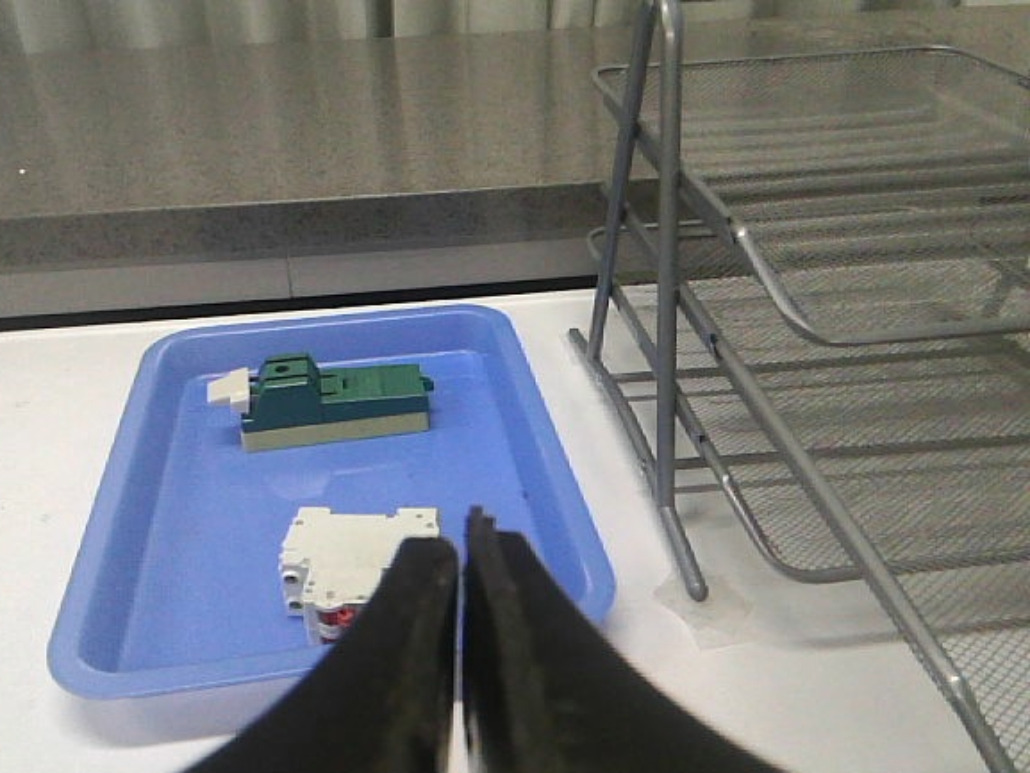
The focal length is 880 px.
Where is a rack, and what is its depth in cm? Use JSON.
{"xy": [845, 382], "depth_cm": 58.6}
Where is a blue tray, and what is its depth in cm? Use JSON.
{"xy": [170, 606], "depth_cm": 44.8}
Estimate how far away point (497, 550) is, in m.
0.105
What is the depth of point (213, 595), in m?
0.453
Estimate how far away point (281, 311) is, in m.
0.729
